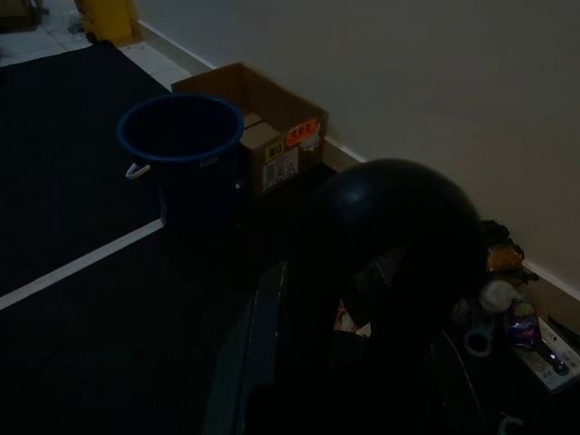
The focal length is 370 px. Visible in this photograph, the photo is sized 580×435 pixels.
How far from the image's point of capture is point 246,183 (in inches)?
38.44

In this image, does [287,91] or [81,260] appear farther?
[287,91]

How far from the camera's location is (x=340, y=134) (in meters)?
1.006

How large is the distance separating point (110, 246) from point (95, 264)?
0.054 metres

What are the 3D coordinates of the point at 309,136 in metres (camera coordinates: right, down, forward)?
(0.052, -0.215, 0.998)

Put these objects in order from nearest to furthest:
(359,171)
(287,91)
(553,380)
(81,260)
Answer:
(359,171), (553,380), (81,260), (287,91)

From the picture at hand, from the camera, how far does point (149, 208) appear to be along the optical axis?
37.82 inches

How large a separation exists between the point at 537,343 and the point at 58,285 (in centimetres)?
98.4

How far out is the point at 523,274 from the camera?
71.5 cm

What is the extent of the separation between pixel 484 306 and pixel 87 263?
860 mm

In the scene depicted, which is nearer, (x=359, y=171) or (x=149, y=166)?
(x=359, y=171)

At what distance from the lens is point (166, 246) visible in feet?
2.904

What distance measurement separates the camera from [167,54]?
1.521 meters

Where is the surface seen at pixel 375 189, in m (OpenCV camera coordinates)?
(0.016, -0.005, 0.068)

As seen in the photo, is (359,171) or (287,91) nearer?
(359,171)

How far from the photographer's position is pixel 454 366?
0.250ft

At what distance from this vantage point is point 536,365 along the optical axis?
67.6 centimetres

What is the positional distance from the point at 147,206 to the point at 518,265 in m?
0.880

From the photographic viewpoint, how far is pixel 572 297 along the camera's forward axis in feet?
2.351

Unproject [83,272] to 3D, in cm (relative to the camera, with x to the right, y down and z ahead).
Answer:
(-46.6, 13.0, 82.1)

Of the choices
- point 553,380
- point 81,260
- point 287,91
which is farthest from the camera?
point 287,91

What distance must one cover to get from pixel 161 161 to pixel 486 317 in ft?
2.349

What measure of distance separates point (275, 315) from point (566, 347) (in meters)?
0.835
